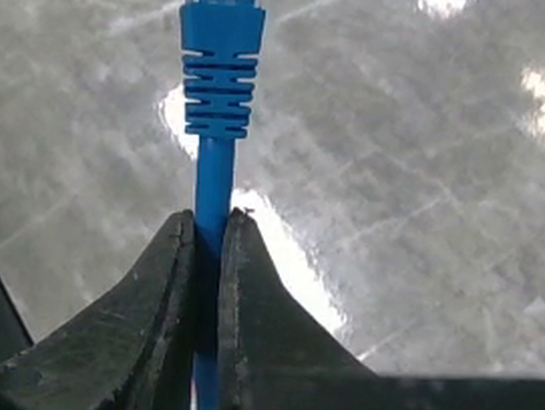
[request] Determine whether pixel (509, 127) is located at a distance greater than 10 cm from the camera. (yes/no)
[reply] yes
[request] Determine whether pixel (358, 183) is located at a distance greater than 20 cm from the camera. (yes/no)
[reply] yes
[request] Determine whether pixel (443, 35) is located at a distance greater than 50 cm from the camera. (yes/no)
[reply] no
[request] Determine whether pixel (282, 392) is located at a distance greater than 9 cm from the camera. (yes/no)
[reply] no
[request] Determine whether pixel (513, 121) is located at a distance greater than 17 cm from the camera. (yes/no)
[reply] yes
[request] Determine whether pixel (455, 41) is located at a distance greater than 70 cm from the camera. (yes/no)
[reply] no
